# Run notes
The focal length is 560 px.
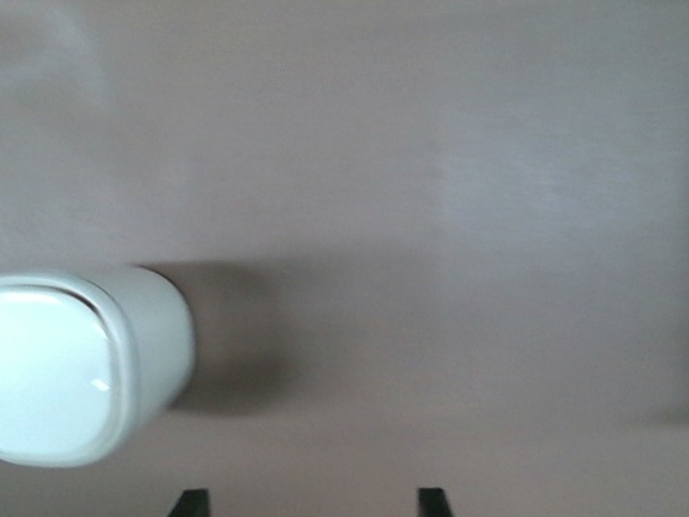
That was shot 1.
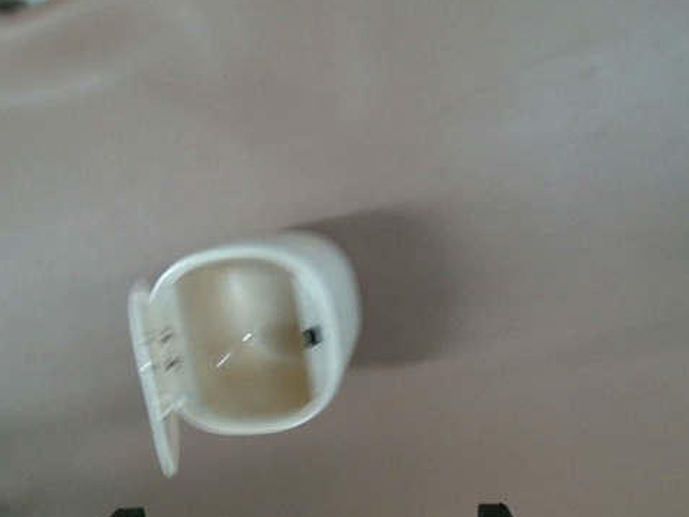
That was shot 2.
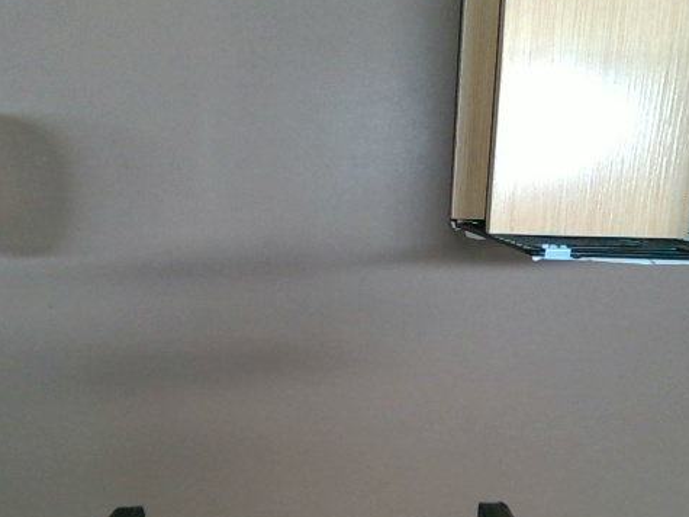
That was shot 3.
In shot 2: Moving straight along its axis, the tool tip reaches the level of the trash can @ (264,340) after 35 cm.
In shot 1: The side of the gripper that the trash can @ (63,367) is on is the left.
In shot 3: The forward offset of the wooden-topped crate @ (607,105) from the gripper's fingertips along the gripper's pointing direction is 27 cm.
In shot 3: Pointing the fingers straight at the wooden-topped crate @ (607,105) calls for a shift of 19 cm right and 17 cm up.
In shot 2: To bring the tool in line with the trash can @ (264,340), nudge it left.
